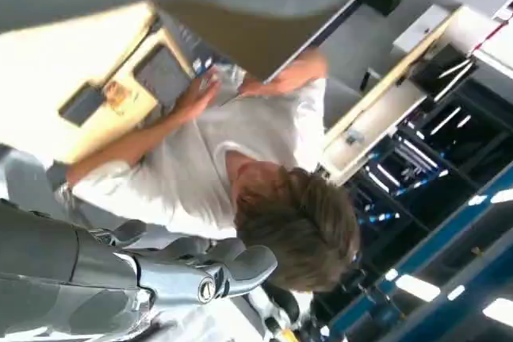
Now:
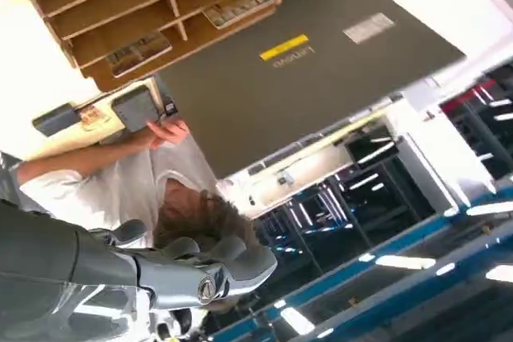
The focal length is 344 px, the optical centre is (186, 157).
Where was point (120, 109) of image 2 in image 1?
[143, 78]
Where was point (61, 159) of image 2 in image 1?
[106, 152]
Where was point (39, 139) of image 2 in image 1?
[73, 132]
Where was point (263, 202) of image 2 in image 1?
[338, 168]
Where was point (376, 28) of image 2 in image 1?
out of view
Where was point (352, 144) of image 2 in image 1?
[419, 78]
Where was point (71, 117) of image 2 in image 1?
[95, 98]
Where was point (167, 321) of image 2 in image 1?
[273, 312]
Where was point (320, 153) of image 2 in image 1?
[384, 98]
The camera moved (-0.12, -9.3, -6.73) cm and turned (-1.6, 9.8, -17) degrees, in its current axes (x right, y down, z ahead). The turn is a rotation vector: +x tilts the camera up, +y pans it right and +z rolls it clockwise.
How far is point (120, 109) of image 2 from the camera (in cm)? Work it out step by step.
Same point in image 1: (143, 78)
Lens distortion: small
Corrected for the turn = (143, 78) rotated by (1.6, -9.8, 17) degrees = (110, 47)
Shift in y = 47 - 109 = -62 px
Pixels from centre = 47 - 157 = -110 px
Depth = (focal length * move down - pixels from centre * move ahead) / shift = (344 * (-9.3) - (-110) * (-6.73)) / (-62) = (-3199.2 - 740.3) / (-62) = -3939.5 / (-62) = 63.5 cm
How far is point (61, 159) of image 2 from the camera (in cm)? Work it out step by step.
Same point in image 1: (106, 152)
Lens distortion: small
Corrected for the turn = (106, 152) rotated by (1.6, -9.8, 17) degrees = (48, 108)
Shift in y = 108 - 159 = -51 px
Pixels from centre = 108 - 157 = -49 px
Depth = (focal length * move down - pixels from centre * move ahead) / shift = (344 * (-9.3) - (-49) * (-6.73)) / (-51) = (-3199.2 - 329.77) / (-51) = -3528.97 / (-51) = 69.2 cm
